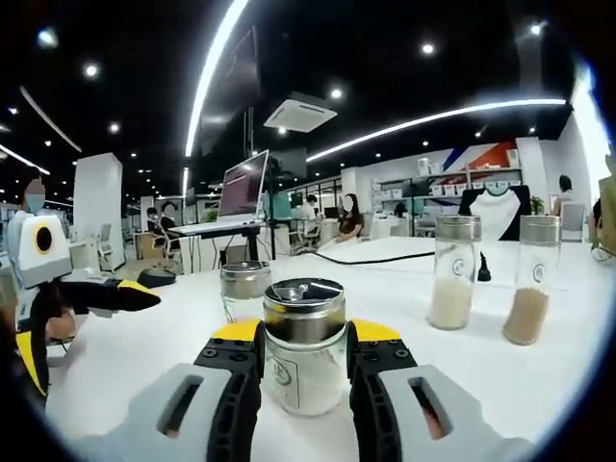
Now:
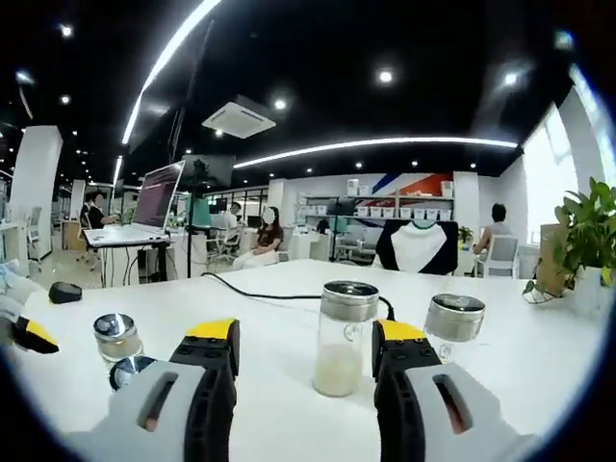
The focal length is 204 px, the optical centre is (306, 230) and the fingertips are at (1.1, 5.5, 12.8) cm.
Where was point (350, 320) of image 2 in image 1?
[461, 240]
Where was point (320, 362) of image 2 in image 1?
[437, 292]
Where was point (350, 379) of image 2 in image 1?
[464, 309]
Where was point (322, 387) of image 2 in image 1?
[439, 321]
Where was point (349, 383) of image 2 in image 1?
[463, 314]
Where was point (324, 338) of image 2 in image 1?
[437, 274]
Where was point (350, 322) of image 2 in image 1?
[460, 247]
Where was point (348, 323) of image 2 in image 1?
[457, 254]
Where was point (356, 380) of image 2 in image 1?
[468, 314]
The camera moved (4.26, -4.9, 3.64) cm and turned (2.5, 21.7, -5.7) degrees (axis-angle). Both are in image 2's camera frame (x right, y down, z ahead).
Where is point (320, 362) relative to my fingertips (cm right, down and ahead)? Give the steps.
Same point in image 1: (437, 292)
Lens distortion: too large to triangulate
Depth by eye ≈ 17.2 cm
Right of the camera ≈ 1.5 cm
Down from the camera ≈ 13.1 cm
Offset = (right, down, depth) − fingertips = (1.5, 13.1, 17.2) − (1.1, 5.5, 12.8) = (0.4, 7.6, 4.4) cm
Would closing now pinch that exact spot? no
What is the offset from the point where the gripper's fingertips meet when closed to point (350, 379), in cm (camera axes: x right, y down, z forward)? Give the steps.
Same point in image 1: (464, 309)
Lens distortion: too large to triangulate
Depth by eye ≈ 15.9 cm
Right of the camera ≈ 4.4 cm
Down from the camera ≈ 14.8 cm
Offset = (right, down, depth) − fingertips = (4.4, 14.8, 15.9) − (1.1, 5.5, 12.8) = (3.3, 9.3, 3.1) cm
Would closing now pinch that exact spot? no
